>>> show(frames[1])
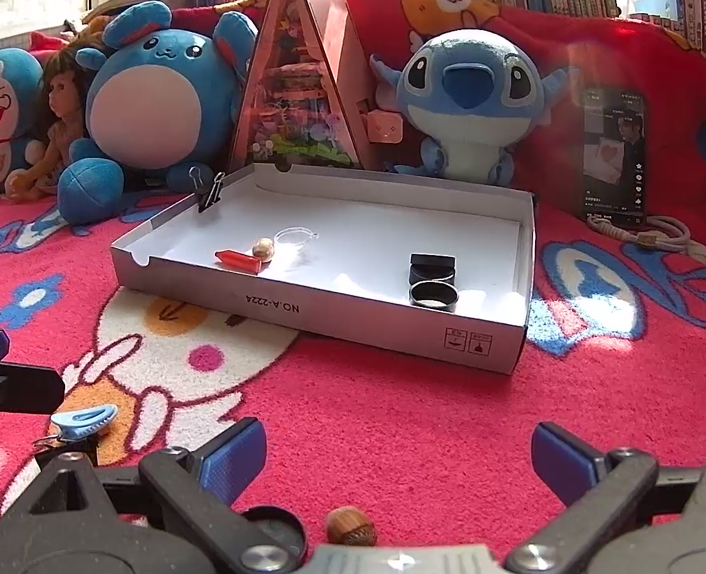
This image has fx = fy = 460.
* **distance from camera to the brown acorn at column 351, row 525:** 0.17 m.
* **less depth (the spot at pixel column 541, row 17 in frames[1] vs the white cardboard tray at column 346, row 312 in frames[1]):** The white cardboard tray at column 346, row 312 in frames[1].
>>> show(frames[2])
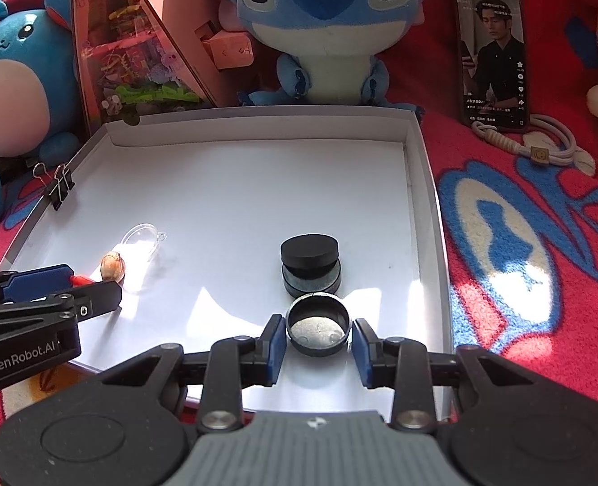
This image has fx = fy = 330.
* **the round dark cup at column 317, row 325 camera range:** 0.17 m.
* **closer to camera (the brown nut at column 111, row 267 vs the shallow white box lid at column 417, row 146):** The brown nut.
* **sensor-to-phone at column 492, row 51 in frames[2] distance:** 0.26 m.
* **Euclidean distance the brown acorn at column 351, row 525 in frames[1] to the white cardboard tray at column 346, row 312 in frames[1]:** 0.13 m.
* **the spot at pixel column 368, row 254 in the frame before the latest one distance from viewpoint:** 0.38 m.
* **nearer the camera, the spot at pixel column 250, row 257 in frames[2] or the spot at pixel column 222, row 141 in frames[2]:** The spot at pixel column 250, row 257 in frames[2].
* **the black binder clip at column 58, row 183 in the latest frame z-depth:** 0.24 m.
